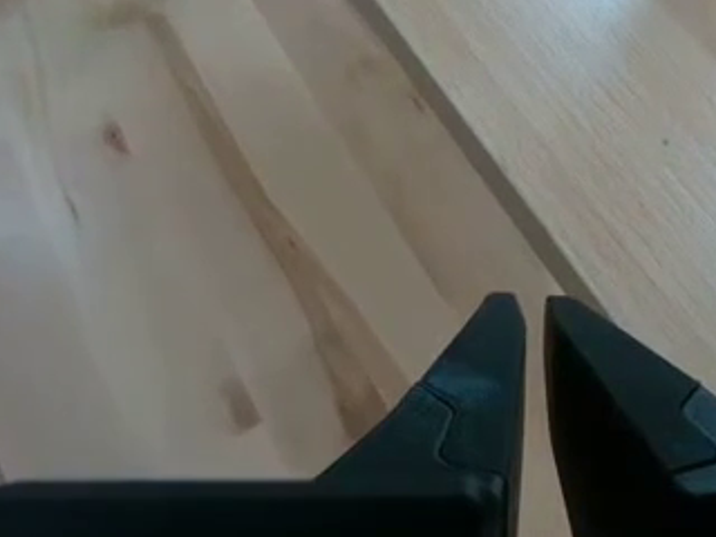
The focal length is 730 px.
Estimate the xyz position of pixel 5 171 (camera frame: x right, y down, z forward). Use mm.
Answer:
(-153, -44, 345)

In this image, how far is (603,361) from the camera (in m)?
0.08

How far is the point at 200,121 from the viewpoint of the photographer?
1.174 feet

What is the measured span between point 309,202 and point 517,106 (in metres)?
0.17

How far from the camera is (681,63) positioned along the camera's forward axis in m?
0.19

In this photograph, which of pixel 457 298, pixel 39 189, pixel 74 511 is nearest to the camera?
pixel 74 511

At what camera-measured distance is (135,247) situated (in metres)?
0.33

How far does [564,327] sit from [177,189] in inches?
10.86

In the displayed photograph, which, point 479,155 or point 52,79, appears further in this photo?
point 52,79

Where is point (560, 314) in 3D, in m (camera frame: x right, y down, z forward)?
(0.027, 0.006, 0.095)

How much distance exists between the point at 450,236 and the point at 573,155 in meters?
0.16

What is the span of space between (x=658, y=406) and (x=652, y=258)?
0.335ft

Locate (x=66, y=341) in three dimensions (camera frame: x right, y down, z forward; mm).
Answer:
(-112, 28, 310)

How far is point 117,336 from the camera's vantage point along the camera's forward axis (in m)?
0.31

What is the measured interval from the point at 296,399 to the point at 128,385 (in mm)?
64

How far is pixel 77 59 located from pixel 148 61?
34 mm

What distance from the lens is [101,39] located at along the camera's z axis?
1.252 ft

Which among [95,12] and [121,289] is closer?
[121,289]

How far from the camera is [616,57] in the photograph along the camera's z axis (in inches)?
7.43

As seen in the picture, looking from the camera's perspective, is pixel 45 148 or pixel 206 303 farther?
pixel 45 148

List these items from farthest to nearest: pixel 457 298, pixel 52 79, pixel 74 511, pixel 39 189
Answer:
pixel 52 79 > pixel 39 189 > pixel 457 298 > pixel 74 511

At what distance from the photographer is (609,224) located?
16.5cm

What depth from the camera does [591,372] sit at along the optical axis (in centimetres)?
7.6
